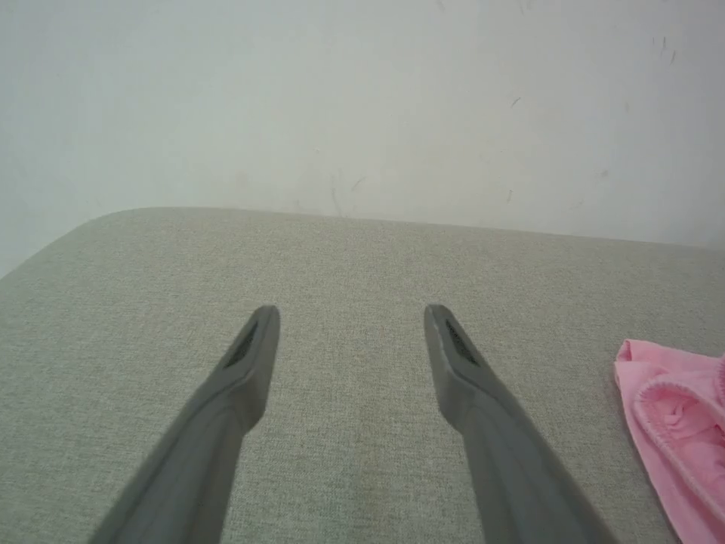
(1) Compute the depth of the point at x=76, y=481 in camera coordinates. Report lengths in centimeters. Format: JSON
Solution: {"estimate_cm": 17.3}
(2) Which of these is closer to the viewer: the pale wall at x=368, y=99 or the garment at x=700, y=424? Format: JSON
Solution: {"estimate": "garment"}
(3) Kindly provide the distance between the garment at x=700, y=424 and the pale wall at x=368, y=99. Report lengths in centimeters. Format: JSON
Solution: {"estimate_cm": 47.0}
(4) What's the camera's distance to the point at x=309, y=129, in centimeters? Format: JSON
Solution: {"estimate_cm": 52.4}
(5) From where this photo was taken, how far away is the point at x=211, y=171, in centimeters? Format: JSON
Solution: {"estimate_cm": 57.2}
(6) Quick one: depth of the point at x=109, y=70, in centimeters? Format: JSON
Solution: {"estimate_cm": 49.3}
